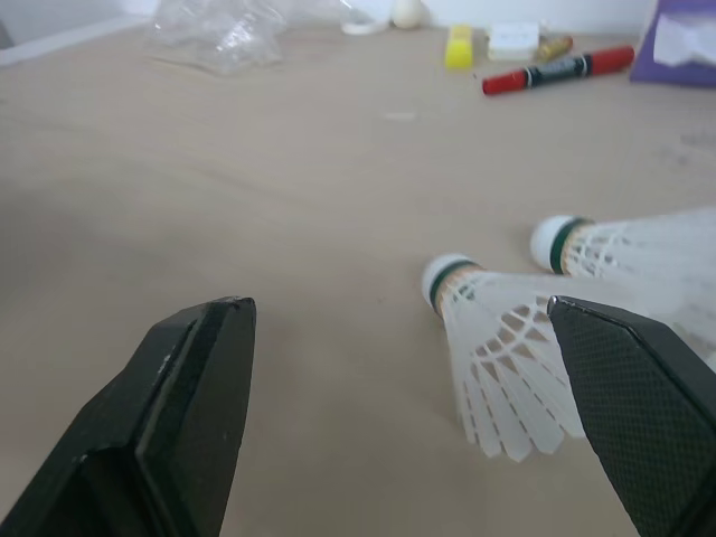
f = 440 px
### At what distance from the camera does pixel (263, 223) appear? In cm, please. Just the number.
23.6

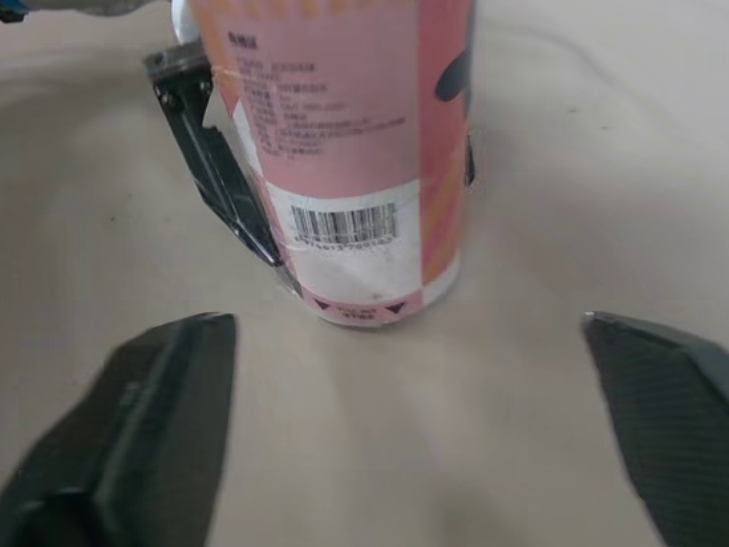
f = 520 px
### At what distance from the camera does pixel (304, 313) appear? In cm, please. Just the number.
16.2

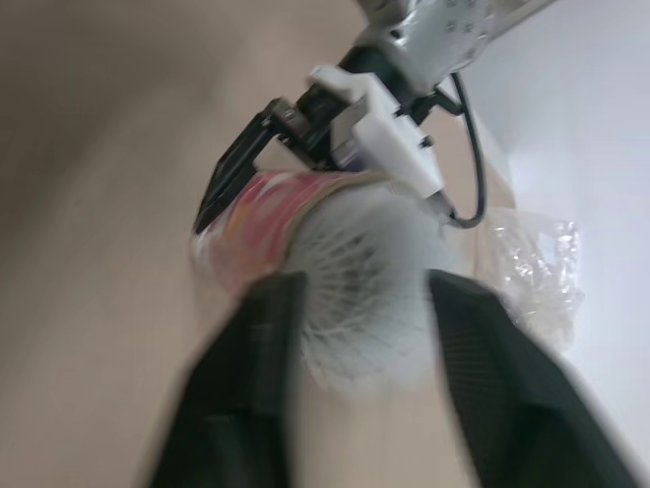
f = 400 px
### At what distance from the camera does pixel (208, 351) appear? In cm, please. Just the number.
6.9

